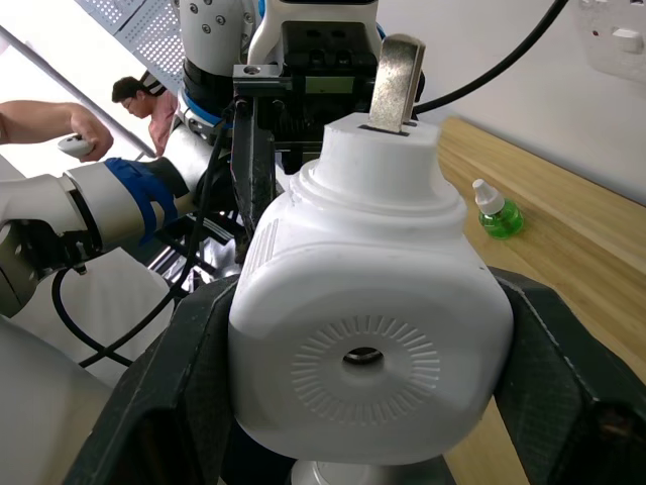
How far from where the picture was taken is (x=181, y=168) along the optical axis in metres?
0.31

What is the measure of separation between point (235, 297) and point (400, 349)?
34mm

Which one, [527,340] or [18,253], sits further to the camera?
[18,253]

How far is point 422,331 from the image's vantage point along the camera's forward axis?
0.245 feet

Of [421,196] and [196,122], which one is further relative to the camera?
[196,122]

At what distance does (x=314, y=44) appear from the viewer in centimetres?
15.8

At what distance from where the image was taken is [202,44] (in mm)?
249

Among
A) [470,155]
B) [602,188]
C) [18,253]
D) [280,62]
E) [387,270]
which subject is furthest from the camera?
[470,155]

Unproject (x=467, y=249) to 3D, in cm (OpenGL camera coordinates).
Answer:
(2.8, -0.2, -7.6)

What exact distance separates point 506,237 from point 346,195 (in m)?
0.47

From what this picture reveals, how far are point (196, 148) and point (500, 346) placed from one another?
271mm

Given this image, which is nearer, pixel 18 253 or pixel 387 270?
pixel 387 270

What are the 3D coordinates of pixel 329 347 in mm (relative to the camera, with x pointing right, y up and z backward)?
(1, -21, -77)

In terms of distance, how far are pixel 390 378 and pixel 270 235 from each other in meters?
0.04

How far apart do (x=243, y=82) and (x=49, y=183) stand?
18.9 cm

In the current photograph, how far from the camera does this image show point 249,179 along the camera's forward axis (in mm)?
169

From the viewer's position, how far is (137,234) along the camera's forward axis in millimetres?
297

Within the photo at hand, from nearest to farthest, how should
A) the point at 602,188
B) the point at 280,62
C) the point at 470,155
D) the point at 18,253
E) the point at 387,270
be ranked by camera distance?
the point at 387,270
the point at 280,62
the point at 18,253
the point at 602,188
the point at 470,155

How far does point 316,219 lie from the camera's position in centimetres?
7.3

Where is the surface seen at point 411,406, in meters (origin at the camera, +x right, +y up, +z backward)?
(0.019, -0.036, -0.084)

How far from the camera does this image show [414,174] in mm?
71

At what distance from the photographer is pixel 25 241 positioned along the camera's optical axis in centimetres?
24.6

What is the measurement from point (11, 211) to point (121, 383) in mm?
248
